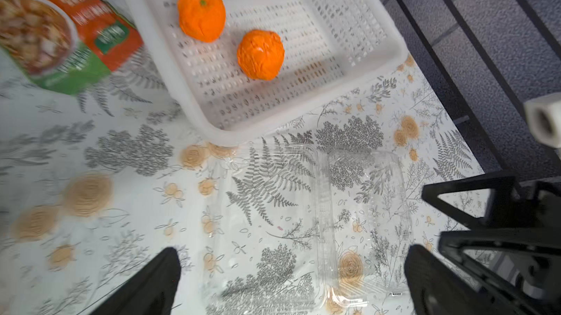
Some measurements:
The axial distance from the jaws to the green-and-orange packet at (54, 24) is 22.9cm.
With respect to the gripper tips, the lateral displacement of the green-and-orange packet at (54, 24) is 27.4cm left.
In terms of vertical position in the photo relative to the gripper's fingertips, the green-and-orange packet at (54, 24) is further up.
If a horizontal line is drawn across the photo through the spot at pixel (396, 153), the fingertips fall below it.
